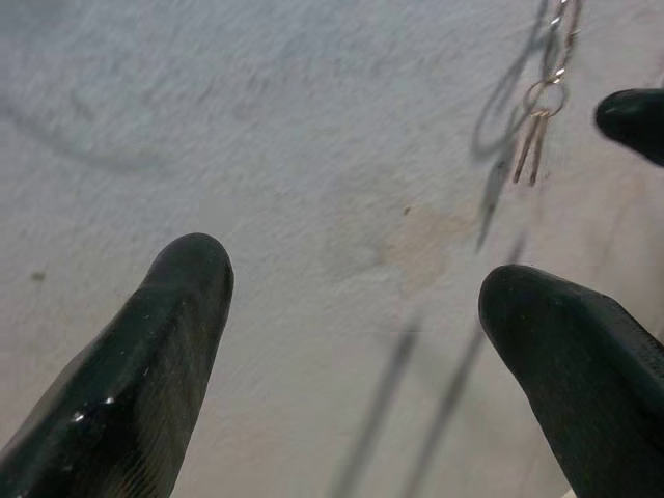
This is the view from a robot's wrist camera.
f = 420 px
Between pixel <159, 360> and pixel <411, 99>, which is nearer the lens?
[a] pixel <159, 360>
[b] pixel <411, 99>
[a] pixel <159, 360>
Estimate the distance between the camera and pixel <396, 145>.
[a] 11.1 cm
[b] 17.8 cm
[b] 17.8 cm
depth of pixel <282, 292>
[a] 4.1 cm
[b] 6.7 cm
[c] 17.9 cm
[d] 10.9 cm
[c] 17.9 cm
Pick the nearer of pixel <485, 205> and pixel <633, 228>.
[a] pixel <633, 228>
[b] pixel <485, 205>
[b] pixel <485, 205>
Quick one: depth of pixel <191, 16>?
[a] 20.1 cm
[b] 34.7 cm
[c] 11.6 cm
[d] 59.9 cm
[c] 11.6 cm
I need the actual distance from pixel <159, 360> to pixel <411, 99>, not the on-screen one.
[a] 14.5 cm
[b] 7.8 cm
[a] 14.5 cm
